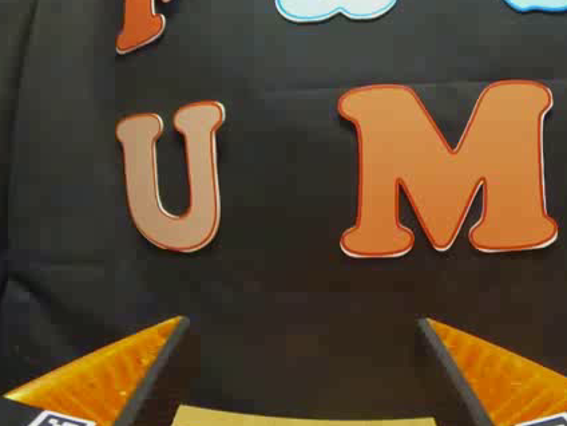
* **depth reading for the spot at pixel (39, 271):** 0.906m
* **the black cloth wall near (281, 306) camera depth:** 0.804m
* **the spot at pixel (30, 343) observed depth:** 0.871m
